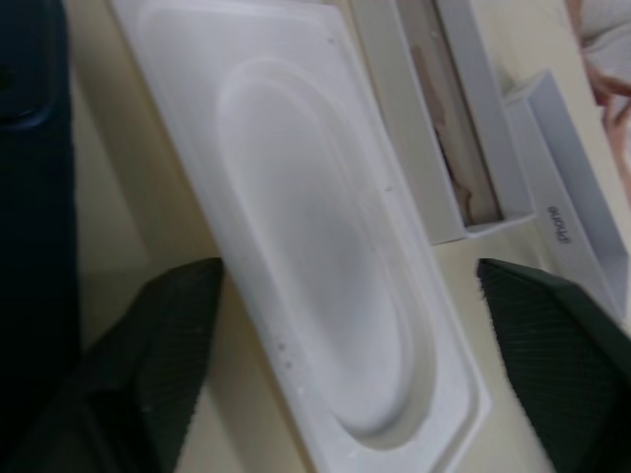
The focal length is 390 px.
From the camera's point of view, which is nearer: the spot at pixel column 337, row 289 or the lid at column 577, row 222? the spot at pixel column 337, row 289
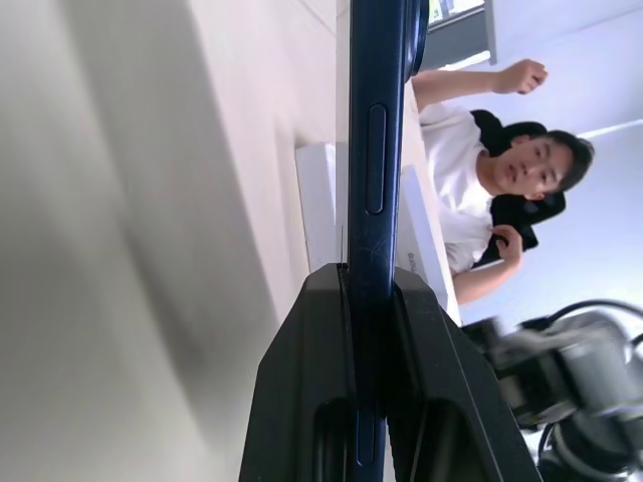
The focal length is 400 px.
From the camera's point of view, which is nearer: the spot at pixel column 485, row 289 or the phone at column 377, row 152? the phone at column 377, row 152
